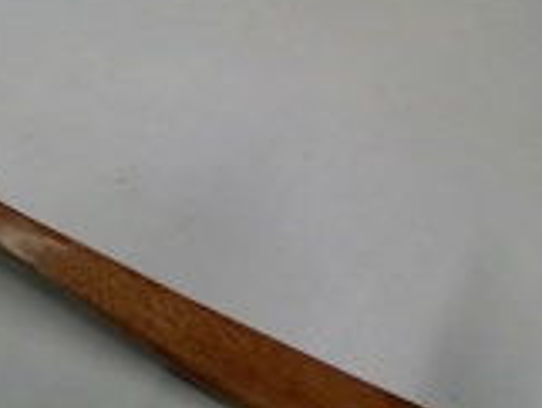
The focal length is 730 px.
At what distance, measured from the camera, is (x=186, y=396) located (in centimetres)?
13.0

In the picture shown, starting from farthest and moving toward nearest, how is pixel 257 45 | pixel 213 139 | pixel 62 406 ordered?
1. pixel 257 45
2. pixel 213 139
3. pixel 62 406

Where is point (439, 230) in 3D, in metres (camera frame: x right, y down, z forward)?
(0.036, 0.006, 0.159)

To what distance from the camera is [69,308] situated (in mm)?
137

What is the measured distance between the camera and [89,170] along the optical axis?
0.16 meters

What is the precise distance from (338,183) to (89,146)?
0.06 meters

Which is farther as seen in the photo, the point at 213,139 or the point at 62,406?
the point at 213,139

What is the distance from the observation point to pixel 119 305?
13.2cm

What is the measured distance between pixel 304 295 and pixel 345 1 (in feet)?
0.31

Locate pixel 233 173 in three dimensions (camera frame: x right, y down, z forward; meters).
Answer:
(-0.008, -0.007, 0.161)

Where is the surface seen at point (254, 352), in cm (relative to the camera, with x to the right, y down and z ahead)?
(-0.3, 2.6, 13.1)

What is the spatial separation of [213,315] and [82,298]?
2.4cm

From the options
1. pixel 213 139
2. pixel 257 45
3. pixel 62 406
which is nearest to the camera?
pixel 62 406

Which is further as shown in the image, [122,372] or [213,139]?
[213,139]

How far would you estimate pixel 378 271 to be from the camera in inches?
5.92

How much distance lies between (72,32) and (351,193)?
0.270ft

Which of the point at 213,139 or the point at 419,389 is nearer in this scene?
the point at 419,389

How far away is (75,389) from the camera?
12.8 cm

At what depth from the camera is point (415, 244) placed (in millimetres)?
156

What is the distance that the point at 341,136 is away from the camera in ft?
0.56

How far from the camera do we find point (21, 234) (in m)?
0.14

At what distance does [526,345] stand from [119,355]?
0.258ft

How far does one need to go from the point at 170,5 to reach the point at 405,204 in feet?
0.28
